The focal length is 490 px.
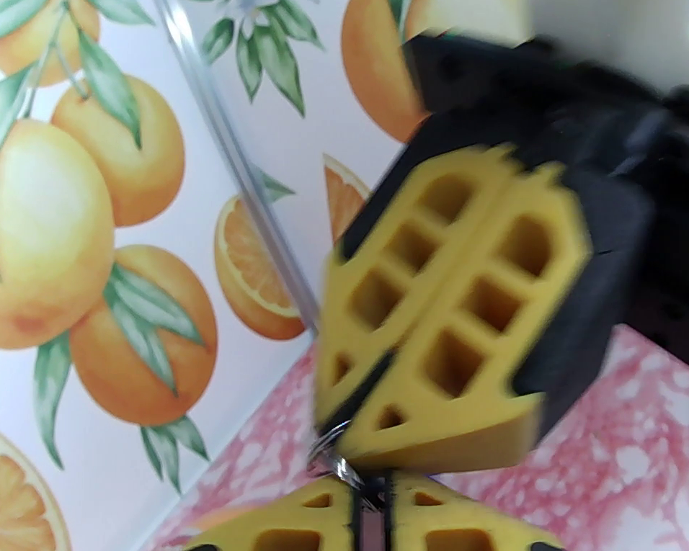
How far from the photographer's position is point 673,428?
41.9 centimetres

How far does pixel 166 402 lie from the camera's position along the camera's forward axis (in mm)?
694

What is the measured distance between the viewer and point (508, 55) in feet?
0.312

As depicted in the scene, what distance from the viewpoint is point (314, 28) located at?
25.18 inches

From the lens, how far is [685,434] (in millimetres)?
403

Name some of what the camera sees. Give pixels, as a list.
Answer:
- small silver wire ring [327, 444]

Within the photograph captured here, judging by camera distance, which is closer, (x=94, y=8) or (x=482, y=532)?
(x=482, y=532)

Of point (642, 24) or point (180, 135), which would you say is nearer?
point (642, 24)

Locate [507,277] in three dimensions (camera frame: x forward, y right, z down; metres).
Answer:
(0.077, 0.027, 0.001)

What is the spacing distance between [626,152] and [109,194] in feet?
2.303

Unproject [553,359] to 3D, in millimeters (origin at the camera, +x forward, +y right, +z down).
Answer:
(69, 32, 13)

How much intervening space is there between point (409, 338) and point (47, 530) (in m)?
0.684

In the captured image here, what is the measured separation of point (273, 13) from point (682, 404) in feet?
2.531

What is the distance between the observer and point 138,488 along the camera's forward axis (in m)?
0.626

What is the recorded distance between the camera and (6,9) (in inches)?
18.86

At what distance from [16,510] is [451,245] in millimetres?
679

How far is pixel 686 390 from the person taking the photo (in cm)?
45.0
